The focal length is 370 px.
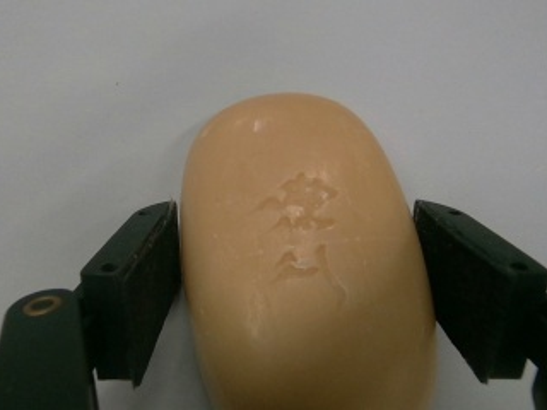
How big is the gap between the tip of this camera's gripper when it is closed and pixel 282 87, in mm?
48

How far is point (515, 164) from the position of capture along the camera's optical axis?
120 millimetres

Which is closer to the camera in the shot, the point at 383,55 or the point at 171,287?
the point at 171,287

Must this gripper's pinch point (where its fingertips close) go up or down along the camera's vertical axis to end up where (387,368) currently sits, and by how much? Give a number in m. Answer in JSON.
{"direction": "down", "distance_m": 0.025}

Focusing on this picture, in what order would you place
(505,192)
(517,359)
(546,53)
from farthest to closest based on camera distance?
(546,53) > (505,192) > (517,359)

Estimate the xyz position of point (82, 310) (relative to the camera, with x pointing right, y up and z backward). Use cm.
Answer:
(-3.4, -1.9, -6.3)

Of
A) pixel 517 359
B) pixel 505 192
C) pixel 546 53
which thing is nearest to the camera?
pixel 517 359

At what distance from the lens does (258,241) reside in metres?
0.075

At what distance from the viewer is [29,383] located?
0.047 m

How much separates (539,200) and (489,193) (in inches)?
0.59

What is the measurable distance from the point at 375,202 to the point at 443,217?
17mm

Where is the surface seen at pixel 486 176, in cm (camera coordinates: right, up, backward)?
(6.6, 0.9, -11.8)

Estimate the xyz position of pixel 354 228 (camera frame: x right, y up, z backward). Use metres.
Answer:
(0.017, -0.005, -0.078)

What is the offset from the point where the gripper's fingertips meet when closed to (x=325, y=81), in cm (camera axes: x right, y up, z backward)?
(1.3, 4.9, -1.5)

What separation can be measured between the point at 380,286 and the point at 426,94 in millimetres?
82

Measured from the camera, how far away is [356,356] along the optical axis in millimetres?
70

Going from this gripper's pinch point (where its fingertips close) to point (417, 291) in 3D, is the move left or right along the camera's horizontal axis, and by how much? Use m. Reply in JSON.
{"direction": "right", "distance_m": 0.026}

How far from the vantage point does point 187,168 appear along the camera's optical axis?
9.0 centimetres

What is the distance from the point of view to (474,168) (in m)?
0.119

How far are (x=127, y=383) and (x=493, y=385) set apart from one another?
3.42 inches

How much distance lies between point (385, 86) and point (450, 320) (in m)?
0.081

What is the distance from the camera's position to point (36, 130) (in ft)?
0.379

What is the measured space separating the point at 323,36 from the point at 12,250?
0.124 meters

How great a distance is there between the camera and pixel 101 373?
6.7 cm

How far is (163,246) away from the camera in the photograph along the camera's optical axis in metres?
0.080

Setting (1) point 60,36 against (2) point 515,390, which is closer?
(2) point 515,390

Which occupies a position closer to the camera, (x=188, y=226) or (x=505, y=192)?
(x=188, y=226)
